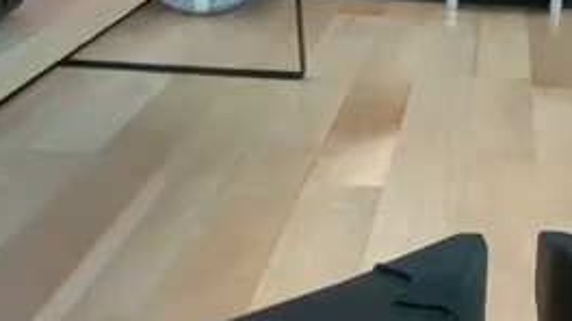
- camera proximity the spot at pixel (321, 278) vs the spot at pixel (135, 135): The spot at pixel (321, 278).
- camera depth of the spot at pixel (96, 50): 75 centimeters.
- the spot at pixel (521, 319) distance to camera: 33 centimeters.
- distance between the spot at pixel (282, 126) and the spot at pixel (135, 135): 11 centimeters.
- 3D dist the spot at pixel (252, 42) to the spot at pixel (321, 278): 40 centimeters.
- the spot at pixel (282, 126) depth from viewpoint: 56 centimeters.
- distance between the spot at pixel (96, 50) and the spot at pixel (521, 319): 54 centimeters.
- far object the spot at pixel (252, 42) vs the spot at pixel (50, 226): The spot at pixel (252, 42).
